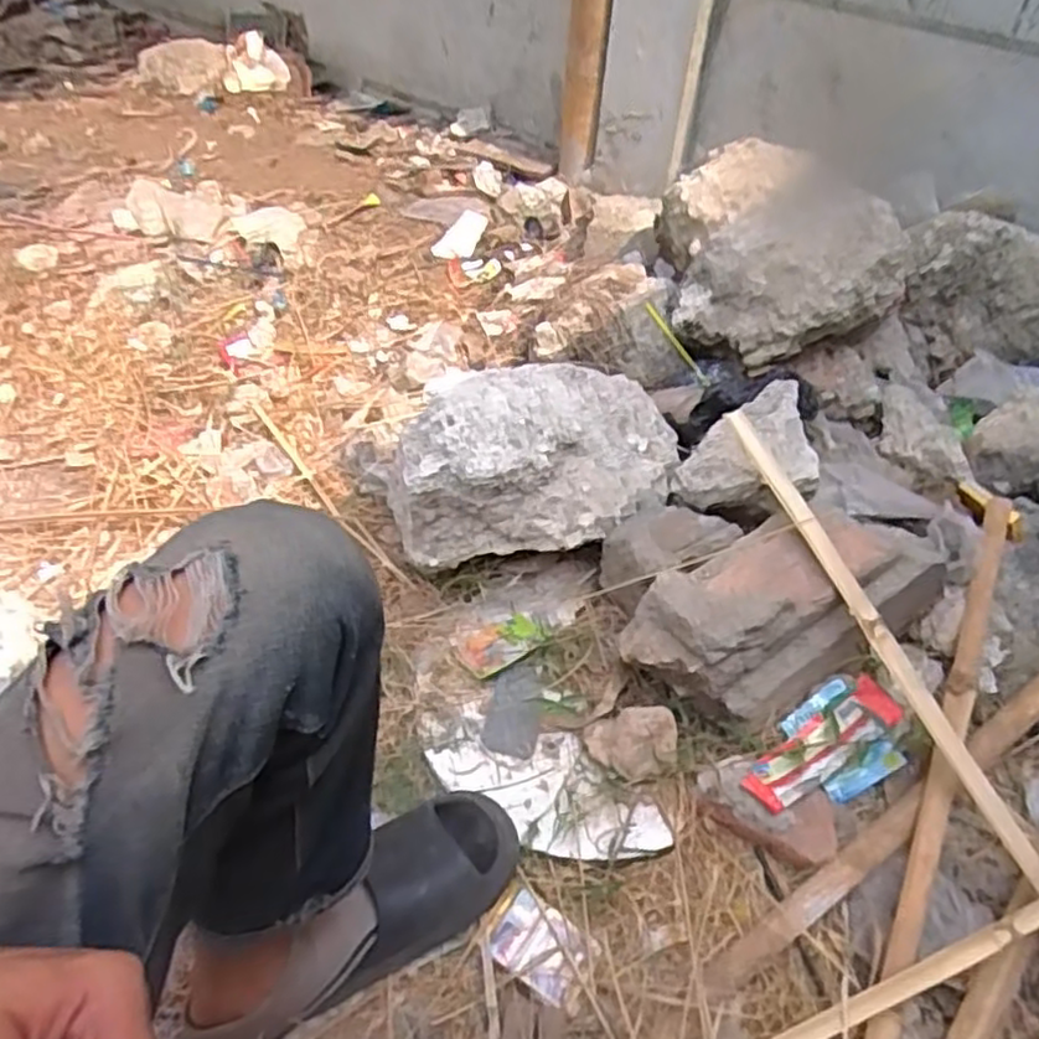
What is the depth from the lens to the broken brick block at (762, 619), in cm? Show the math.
Edge pixels: (675, 691), (906, 532)
Actual size parallel to the image plane ≈ 31.2 cm
Size in pixels = sqrt((906 - 675)^2 + (691 - 532)^2) = 280 px
Focal length ≈ 820 px
Distance = focal length * actual size / size in pixels = 820 * 31.2 / 280 = 91.4 cm
